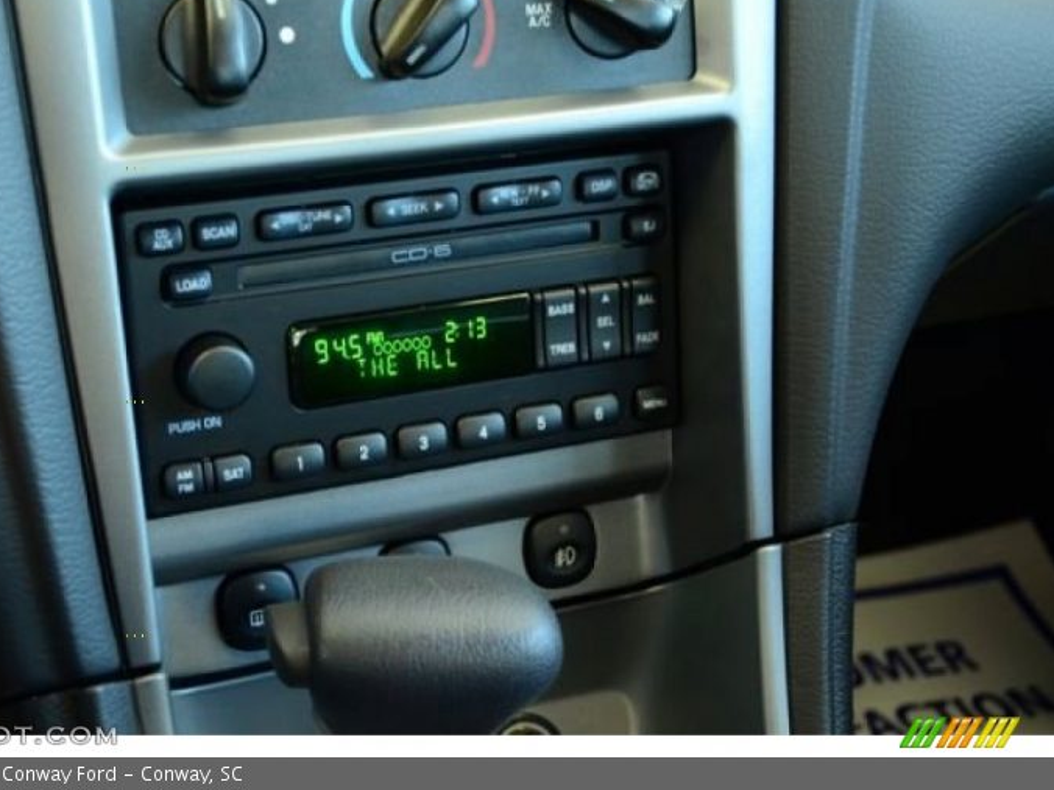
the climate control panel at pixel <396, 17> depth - 774 millimetres.
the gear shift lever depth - 733 millimetres.
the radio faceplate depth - 829 millimetres.
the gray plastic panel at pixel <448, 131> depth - 784 millimetres.
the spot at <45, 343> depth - 764 millimetres.
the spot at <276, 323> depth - 814 millimetres.
